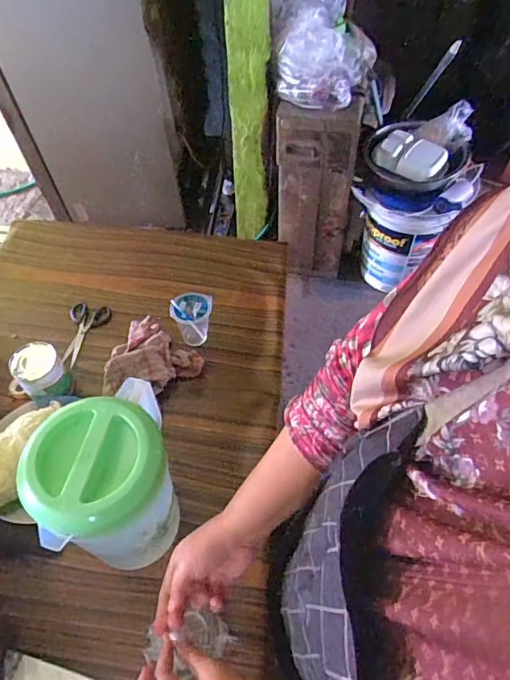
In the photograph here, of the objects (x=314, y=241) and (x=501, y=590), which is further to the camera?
(x=314, y=241)

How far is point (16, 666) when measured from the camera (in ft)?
2.01

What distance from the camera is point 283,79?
1.30 meters

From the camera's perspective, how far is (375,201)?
148.7 cm

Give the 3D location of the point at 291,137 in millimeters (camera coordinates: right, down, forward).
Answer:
(105, -585, 1380)

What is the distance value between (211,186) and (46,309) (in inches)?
57.28

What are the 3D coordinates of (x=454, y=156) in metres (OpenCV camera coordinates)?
(0.603, -0.554, 1.446)

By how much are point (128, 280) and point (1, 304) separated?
25.5 centimetres

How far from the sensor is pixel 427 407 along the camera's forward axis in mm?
294

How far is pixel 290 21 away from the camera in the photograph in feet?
3.81

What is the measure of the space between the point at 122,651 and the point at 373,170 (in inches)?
53.88

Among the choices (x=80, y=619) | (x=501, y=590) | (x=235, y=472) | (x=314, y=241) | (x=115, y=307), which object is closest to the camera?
(x=501, y=590)

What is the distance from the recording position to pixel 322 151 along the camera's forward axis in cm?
142.8

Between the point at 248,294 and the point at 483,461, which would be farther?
the point at 248,294

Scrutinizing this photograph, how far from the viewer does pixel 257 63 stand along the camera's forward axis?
124.5 centimetres

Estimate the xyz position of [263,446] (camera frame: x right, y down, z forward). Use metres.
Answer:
(0.014, 0.176, 0.790)

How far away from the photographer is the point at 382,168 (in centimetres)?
147.9

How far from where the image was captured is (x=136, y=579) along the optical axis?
0.68m

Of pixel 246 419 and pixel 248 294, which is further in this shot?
pixel 248 294

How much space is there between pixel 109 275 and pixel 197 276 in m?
0.18

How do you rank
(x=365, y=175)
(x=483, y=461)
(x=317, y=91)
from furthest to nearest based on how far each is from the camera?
(x=365, y=175) > (x=317, y=91) > (x=483, y=461)

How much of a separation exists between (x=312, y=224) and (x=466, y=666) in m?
1.53

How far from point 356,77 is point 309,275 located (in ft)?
2.15
